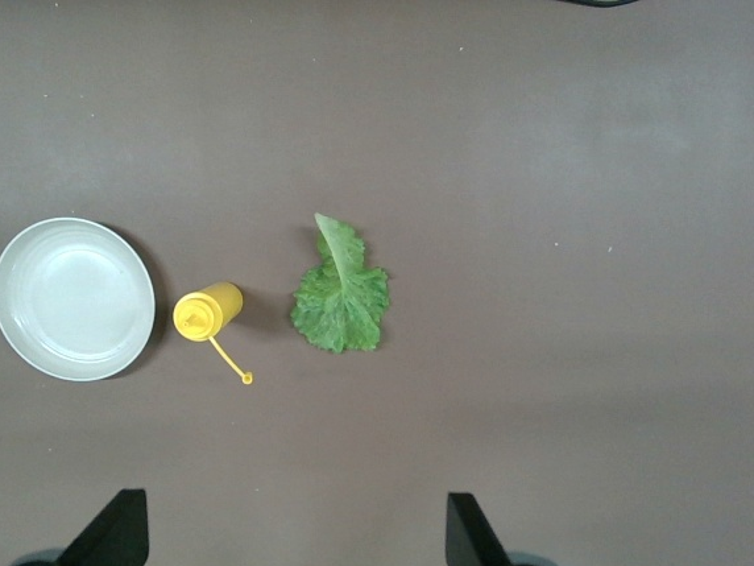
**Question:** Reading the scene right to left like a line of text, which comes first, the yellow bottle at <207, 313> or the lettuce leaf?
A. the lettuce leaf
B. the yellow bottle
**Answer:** A.

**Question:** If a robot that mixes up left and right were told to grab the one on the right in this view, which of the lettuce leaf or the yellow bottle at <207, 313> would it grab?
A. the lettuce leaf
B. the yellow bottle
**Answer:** B.

